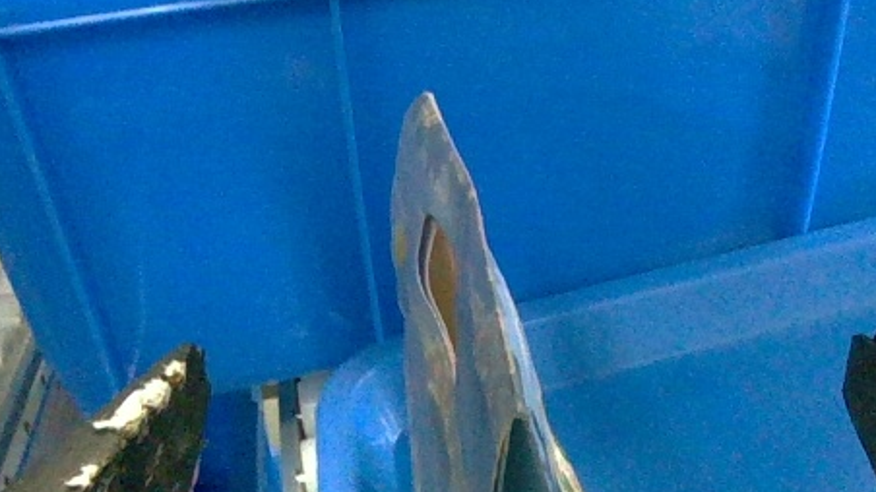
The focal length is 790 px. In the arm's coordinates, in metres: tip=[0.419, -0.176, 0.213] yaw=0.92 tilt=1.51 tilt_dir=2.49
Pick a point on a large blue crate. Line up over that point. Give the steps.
Large blue crate: pixel (179, 101)
Going straight down, the gripper lands at: (539, 389)
Gap right in the picture ≈ -0.102 m
Gap up in the picture ≈ 0.151 m
Picture right, in the arm's axes = (cos(yaw), sin(yaw)) = (cos(0.92), sin(0.92)) = (0.606, 0.796)
Picture up, in the arm's axes = (-sin(yaw), cos(yaw)) = (-0.796, 0.606)
Move = gap right · picture right + gap up · picture up = -0.102 · (0.606, 0.796) + 0.151 · (-0.796, 0.606) = (-0.182, 0.010) m
Target = tip + move = (0.419, -0.176) + (-0.182, 0.010) = (0.237, -0.166) m
Distance to move = √((-0.182)² + 0.010²) = 0.182 m
Lined up already (within 0.02 m)? 0.182 ≥ 0.02, so no
